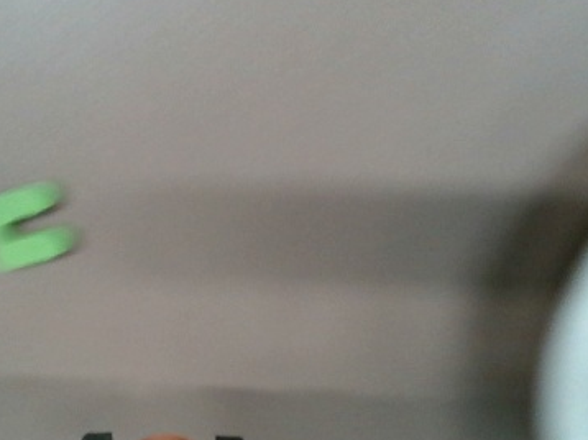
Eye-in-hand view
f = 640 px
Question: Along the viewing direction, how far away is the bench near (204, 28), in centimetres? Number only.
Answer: 18.6

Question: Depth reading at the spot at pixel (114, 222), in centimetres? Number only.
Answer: 19.4

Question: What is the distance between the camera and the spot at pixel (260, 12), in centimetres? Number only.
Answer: 18.7

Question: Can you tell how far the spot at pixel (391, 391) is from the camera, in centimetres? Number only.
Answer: 21.4

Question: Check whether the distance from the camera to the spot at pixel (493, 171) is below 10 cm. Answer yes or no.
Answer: No

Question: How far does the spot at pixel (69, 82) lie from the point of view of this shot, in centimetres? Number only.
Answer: 18.5

